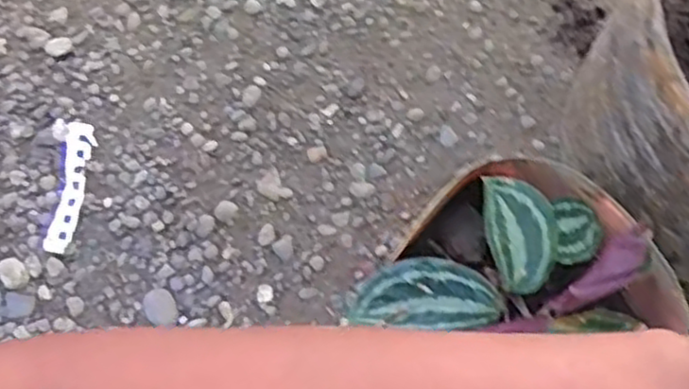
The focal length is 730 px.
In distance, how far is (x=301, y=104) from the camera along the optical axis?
0.569m

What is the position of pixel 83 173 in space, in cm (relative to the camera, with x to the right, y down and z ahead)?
(-19.6, -1.6, 54.6)

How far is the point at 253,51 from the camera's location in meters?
0.584

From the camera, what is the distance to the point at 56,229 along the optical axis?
53.0 cm

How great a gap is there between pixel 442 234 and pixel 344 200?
5.32 inches

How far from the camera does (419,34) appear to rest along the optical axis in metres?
0.591

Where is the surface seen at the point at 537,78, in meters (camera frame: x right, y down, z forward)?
(0.150, -0.091, 0.577)

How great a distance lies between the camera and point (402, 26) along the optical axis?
59.3 centimetres

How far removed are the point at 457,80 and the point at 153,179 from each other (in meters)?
0.246

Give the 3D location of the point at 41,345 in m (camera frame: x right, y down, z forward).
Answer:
(-0.090, 0.045, 0.217)

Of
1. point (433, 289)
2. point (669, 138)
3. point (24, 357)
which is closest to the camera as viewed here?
point (24, 357)

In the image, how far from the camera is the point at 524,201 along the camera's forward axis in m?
0.376

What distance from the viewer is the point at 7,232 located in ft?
1.740

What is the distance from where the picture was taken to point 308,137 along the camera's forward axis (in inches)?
22.13

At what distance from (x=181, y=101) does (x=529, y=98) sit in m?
0.269

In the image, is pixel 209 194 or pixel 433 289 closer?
pixel 433 289

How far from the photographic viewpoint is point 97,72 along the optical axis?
22.57 inches

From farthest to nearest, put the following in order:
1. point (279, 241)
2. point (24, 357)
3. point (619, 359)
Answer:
point (279, 241) → point (619, 359) → point (24, 357)

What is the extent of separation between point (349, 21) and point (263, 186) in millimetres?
155

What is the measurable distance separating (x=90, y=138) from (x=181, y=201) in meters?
0.088

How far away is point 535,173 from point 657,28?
4.46 inches

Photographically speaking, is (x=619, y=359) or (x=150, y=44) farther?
(x=150, y=44)

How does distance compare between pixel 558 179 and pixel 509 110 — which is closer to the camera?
pixel 558 179
